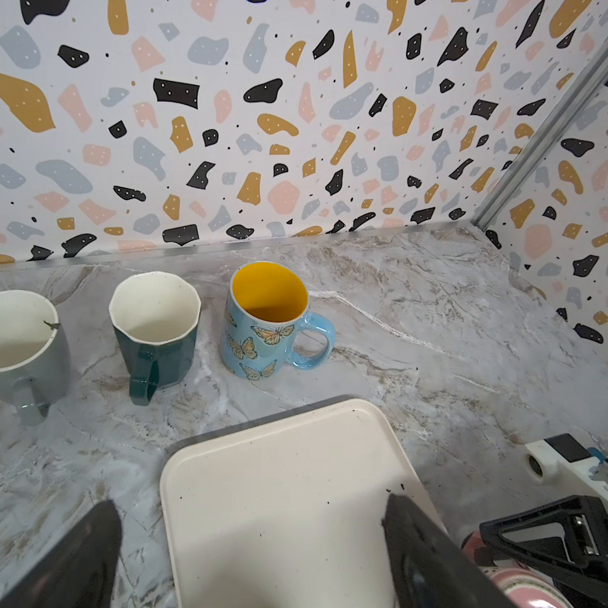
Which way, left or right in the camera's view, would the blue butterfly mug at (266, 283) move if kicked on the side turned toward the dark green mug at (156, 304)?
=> right
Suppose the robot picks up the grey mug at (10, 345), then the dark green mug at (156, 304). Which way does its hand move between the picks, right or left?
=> right
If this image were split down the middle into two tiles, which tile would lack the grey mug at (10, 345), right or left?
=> right
